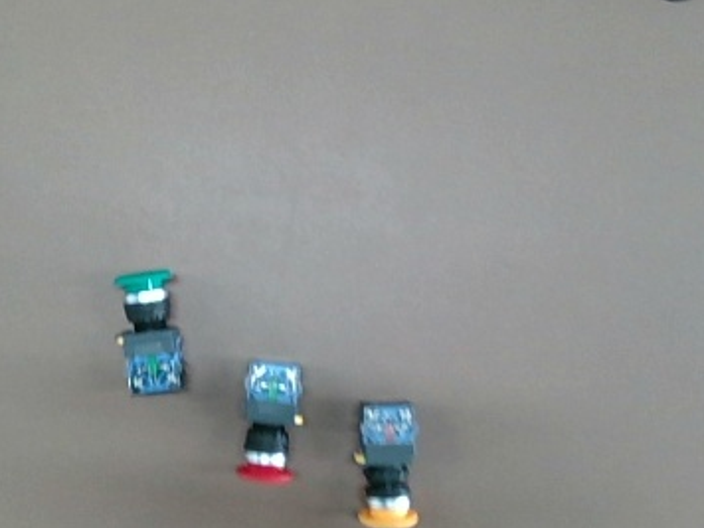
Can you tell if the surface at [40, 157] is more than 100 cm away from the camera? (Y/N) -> N
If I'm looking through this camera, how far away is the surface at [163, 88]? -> Roughly 50.7 cm.
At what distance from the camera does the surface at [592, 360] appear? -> It's roughly 52.8 cm from the lens.
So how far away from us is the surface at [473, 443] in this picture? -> That's 52.0 cm.
